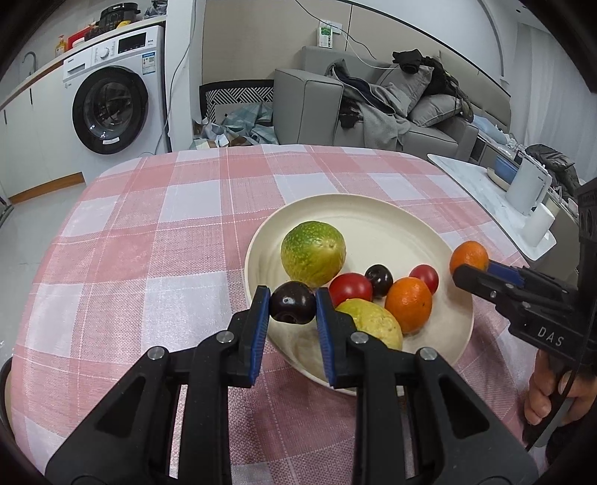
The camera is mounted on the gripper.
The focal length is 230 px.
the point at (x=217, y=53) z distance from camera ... 1.131 meters
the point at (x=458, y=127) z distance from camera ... 1.155 meters
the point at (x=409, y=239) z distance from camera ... 0.222 meters
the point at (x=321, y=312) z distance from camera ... 0.099 meters
